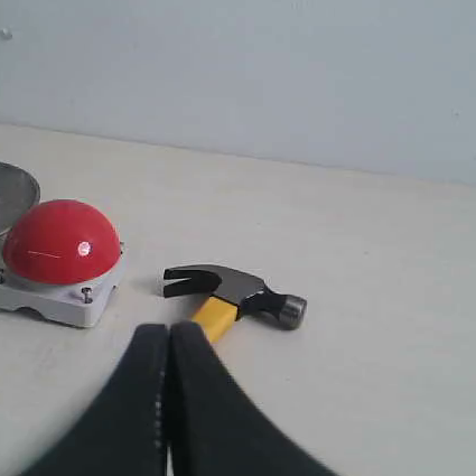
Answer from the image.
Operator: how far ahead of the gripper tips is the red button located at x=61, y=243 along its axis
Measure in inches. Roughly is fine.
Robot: around 11 in
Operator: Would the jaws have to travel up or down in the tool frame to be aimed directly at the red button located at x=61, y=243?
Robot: down
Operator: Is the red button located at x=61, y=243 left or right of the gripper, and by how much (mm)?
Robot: left by 74 mm
